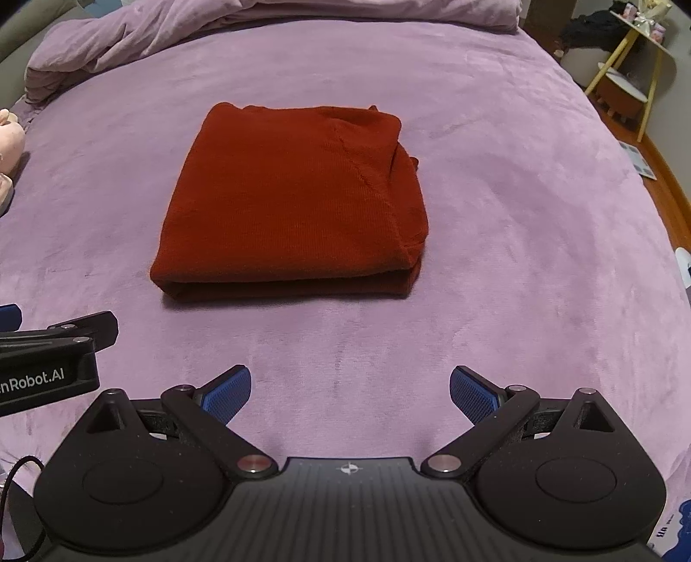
Depth estimate for the folded red garment at 293,202, please.
(a) 37.8 in (b) 19.5 in (c) 73.2 in (d) 10.1 in
d
Looking at this photo, is the purple bedspread at 496,172 farther from the camera than pixel 153,129?
(a) Yes (b) No
b
Please tell me the depth of pixel 139,196 as seen from the camera.
(a) 4.0 in (b) 7.2 in (c) 13.0 in
c
When you look at this photo, can you tell me which of the two, pixel 255,401 or pixel 233,478, is positioned farther away from the camera that took it?
(a) pixel 233,478 (b) pixel 255,401
b
camera to pixel 545,278 distance pls
(a) 1.4 in (b) 10.3 in (c) 5.3 in (d) 2.7 in
b
